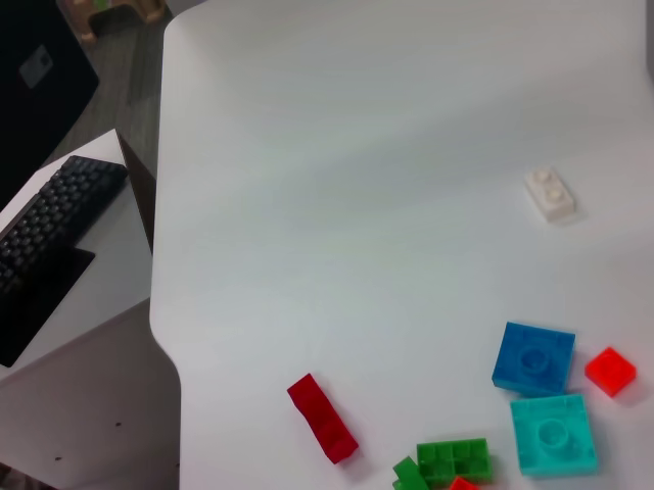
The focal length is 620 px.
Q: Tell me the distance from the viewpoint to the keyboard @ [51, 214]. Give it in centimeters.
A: 83
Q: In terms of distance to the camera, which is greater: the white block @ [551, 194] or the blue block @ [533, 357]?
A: white block
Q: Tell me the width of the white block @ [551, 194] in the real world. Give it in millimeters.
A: 19
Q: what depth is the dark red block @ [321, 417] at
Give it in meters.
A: 0.31
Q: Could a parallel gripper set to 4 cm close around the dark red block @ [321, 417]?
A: yes
